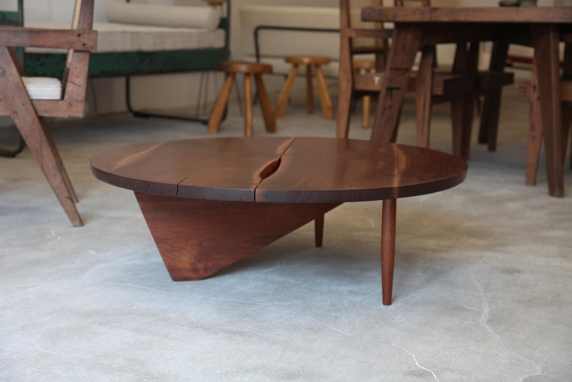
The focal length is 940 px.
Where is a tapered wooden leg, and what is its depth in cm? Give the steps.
Location: (217, 229)
Endpoints: (154, 236), (339, 204)
Span in pixels = sqrt((339 - 154)^2 + (236 - 204)^2) = 188 px
Physical span ≈ 55.3 cm
Distance = focal length * physical span / span in pixels = 940 * 55.3 / 188 = 276.5 cm
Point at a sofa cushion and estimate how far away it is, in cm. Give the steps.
Location: (141, 37)
Endpoints: (26, 25), (223, 39)
Span in pixels = sqrt((223 - 26)^2 + (39 - 25)^2) = 197 px
Physical span ≈ 104.1 cm
Distance = focal length * physical span / span in pixels = 940 * 104.1 / 197 = 496.7 cm
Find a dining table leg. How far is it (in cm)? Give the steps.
Location: (551, 101)
Endpoints: (544, 24), (557, 196)
Span in pixels = sqrt((557 - 544)^2 + (196 - 24)^2) = 172 px
Physical span ≈ 70.1 cm
Distance = focal length * physical span / span in pixels = 940 * 70.1 / 172 = 383.1 cm
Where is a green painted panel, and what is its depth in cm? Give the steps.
Location: (128, 63)
Endpoints: (26, 66), (225, 58)
Span in pixels = sqrt((225 - 26)^2 + (66 - 58)^2) = 199 px
Physical span ≈ 102.8 cm
Distance = focal length * physical span / span in pixels = 940 * 102.8 / 199 = 485.6 cm
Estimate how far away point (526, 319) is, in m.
2.61
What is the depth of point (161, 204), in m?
2.71
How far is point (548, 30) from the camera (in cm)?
378.8
